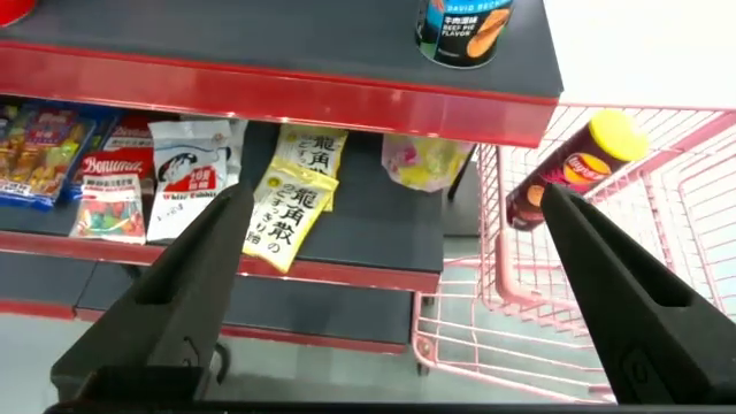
Estimate how far the spot at 677,382 lies from the spot at 208,51 in the physical scene. I need it in metres. Return JSON.
Answer: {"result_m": 0.305}
Quick sanity check: the spot at 301,142 more than 1 meter out from the camera? Return JSON.
Answer: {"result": false}
Tell me which of the spot at 109,357 and the spot at 208,51 is more distant from the lens. Return JSON.
Answer: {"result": "spot at 208,51"}
Camera distance of the spot at 342,220? I need it in metres. Return JSON.
Answer: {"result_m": 0.678}
How much distance separates the camera from the spot at 677,382? I need it in metres. Return JSON.
Answer: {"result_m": 0.066}
What's farther from the viewpoint: the spot at 125,367 or the spot at 382,115? Return JSON.
Answer: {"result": "spot at 382,115"}
Between the spot at 109,357 and the spot at 125,367, what's the distance? I need it in metres. Return JSON.
Answer: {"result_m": 0.004}
